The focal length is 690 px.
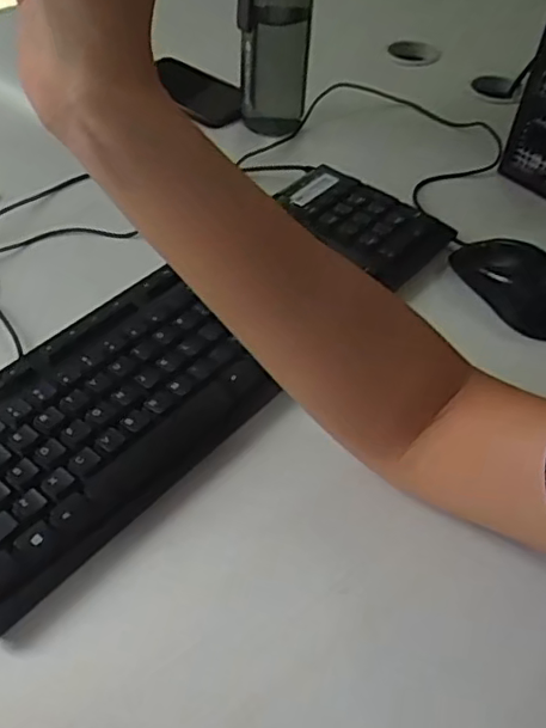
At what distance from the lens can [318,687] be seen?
1.095 feet

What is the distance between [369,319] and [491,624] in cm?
16.8

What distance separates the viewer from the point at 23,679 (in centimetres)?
31.8

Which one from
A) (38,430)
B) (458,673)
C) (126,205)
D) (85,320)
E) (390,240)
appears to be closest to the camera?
(126,205)

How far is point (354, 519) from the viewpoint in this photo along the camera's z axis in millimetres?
390

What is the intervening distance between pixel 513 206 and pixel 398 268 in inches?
6.83

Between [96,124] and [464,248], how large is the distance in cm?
36.6

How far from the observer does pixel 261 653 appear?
34.1 cm

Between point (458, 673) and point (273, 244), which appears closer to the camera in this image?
point (273, 244)

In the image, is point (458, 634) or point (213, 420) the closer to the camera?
point (458, 634)

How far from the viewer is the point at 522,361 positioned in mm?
496

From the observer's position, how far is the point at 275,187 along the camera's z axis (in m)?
0.629

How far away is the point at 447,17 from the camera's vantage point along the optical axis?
1.064 meters

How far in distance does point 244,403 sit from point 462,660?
7.29 inches

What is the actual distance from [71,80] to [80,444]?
20.5cm

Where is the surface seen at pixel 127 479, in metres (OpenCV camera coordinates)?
(-0.082, 0.065, 0.378)

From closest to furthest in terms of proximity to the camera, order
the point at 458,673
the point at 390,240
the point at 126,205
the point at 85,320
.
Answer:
the point at 126,205 → the point at 458,673 → the point at 85,320 → the point at 390,240

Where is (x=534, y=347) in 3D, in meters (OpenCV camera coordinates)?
(0.185, -0.011, 0.501)

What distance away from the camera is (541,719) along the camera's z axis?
0.322 metres

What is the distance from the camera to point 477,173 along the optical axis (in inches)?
25.87

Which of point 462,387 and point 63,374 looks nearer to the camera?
point 462,387

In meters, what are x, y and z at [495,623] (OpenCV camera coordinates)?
(0.113, 0.132, 0.353)
